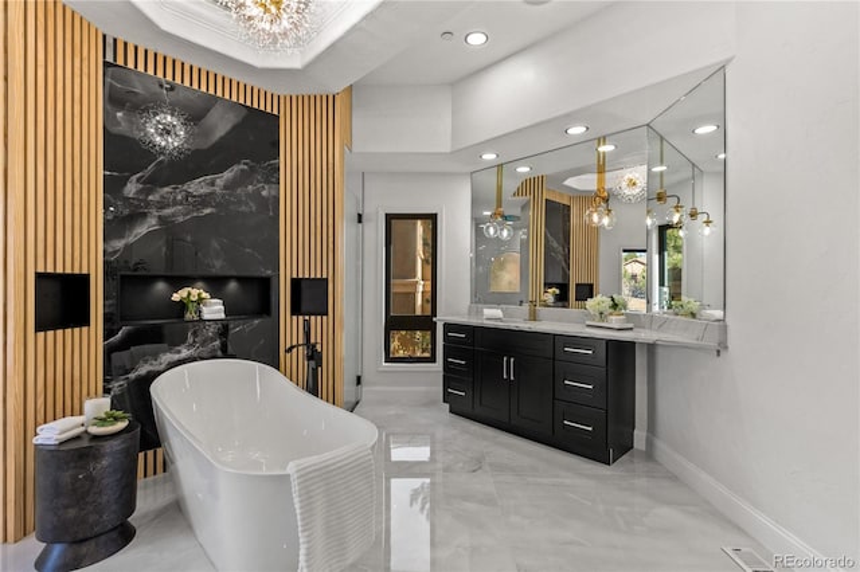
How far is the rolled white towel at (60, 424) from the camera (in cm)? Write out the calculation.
Edge pixels: (36, 432), (84, 418)
True size ≈ 24.6 cm
Size in the image = sqrt((84 - 36)^2 + (432 - 418)^2) = 50 px
Focal length ≈ 420 px
Distance = focal length * true size / size in the image = 420 * 24.6 / 50 = 206.6 cm
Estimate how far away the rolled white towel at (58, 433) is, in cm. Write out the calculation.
Edge pixels: (37, 432), (83, 431)
True size ≈ 22.3 cm
Size in the image = sqrt((83 - 37)^2 + (432 - 431)^2) = 46 px
Distance = focal length * true size / size in the image = 420 * 22.3 / 46 = 203.6 cm
